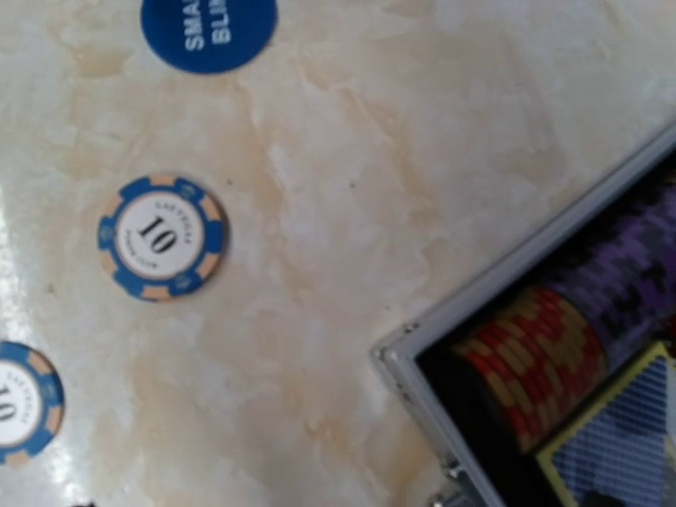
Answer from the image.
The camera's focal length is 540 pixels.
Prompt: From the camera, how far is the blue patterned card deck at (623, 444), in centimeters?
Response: That's 16.4 cm.

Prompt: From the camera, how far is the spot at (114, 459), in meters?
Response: Its depth is about 0.159 m.

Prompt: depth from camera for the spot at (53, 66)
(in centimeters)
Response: It's roughly 17.3 cm from the lens.

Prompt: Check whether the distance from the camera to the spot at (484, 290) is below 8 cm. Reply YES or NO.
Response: NO

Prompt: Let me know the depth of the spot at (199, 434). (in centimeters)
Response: I'd say 16.5 cm.

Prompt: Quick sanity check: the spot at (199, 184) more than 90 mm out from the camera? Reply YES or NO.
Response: YES

